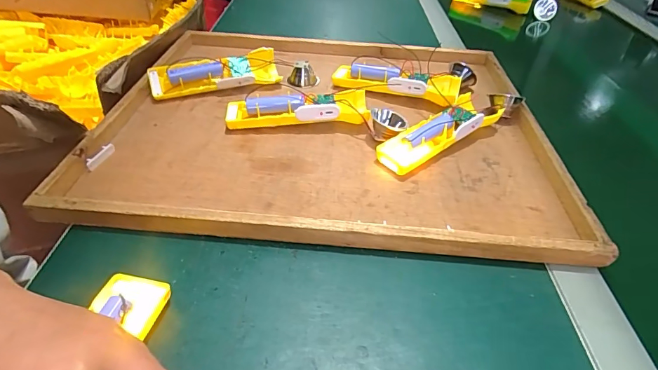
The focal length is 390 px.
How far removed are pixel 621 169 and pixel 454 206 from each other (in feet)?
3.424

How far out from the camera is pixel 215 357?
0.258 meters

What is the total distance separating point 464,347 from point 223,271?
18.7 cm

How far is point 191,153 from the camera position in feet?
1.362

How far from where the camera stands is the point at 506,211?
14.43 inches

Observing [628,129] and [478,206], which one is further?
[628,129]

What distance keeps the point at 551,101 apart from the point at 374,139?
3.086 ft

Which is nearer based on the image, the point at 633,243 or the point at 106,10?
the point at 106,10

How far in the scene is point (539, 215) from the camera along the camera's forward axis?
14.29 inches

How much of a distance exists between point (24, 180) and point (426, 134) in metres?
0.469

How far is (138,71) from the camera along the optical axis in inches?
19.95

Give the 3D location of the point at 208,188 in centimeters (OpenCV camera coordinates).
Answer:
(-11.5, 0.3, 37.6)

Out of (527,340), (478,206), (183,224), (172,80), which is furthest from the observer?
(172,80)

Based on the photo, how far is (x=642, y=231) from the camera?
3.734 ft

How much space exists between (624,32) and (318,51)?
0.755m

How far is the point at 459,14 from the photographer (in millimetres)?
912

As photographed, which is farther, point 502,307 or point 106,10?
point 106,10

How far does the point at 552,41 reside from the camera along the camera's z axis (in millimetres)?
1008

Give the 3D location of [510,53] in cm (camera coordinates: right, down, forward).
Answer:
(46.5, -33.7, 100.8)

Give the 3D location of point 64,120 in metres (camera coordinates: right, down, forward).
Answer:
(-0.303, -0.074, 0.451)

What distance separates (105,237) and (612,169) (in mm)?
1306

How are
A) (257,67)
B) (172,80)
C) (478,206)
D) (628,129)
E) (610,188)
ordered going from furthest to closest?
(610,188) → (628,129) → (257,67) → (172,80) → (478,206)

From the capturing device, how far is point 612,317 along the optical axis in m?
0.287
